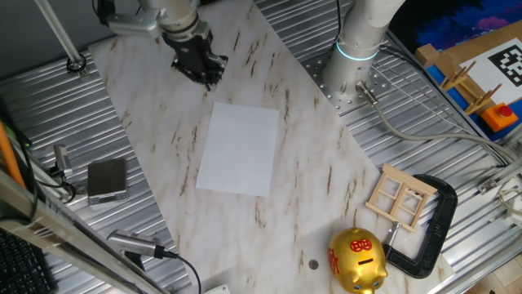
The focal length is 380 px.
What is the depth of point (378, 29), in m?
0.979
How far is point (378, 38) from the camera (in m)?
1.014
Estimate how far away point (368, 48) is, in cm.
103.8
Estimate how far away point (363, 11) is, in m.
0.933
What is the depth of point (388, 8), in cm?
91.3
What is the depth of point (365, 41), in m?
1.012
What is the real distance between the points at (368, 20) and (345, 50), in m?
0.135
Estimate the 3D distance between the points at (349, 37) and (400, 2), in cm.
15.7
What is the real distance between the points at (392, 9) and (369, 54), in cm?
15.8
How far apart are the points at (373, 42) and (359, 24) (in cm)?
7.5
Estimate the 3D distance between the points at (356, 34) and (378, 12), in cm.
9.9
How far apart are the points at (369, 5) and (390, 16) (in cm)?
9.0
